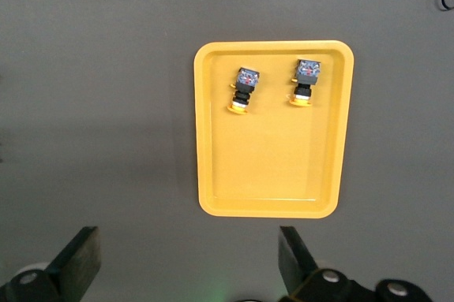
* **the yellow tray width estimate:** 26.6 cm.
